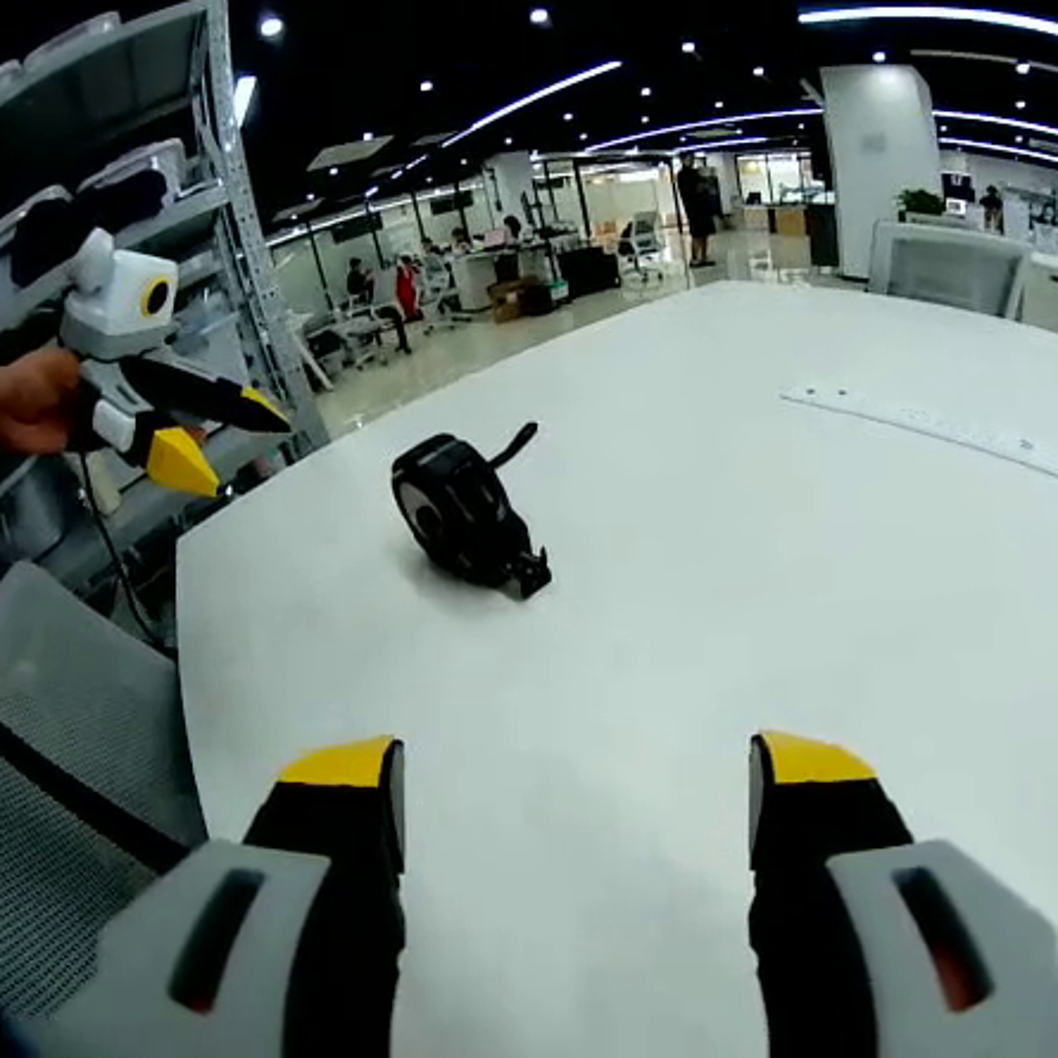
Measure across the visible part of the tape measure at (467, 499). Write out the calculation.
Actual span ≈ 9.0 cm
Edges: (462, 440), (476, 584)
Apparent span = √((476 - 462)² + (584 - 440)²) = 145 px
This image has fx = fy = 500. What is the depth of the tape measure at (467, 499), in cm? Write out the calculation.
Distance = focal length × actual span / apparent span = 500 × 9.0 / 145 = 31.0 cm
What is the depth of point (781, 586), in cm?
26.6
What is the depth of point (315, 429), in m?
0.986
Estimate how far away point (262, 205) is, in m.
4.383
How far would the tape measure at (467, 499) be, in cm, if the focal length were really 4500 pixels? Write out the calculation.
Distance = focal length × actual span / apparent span = 4500 × 9.0 / 145 = 279.3 cm
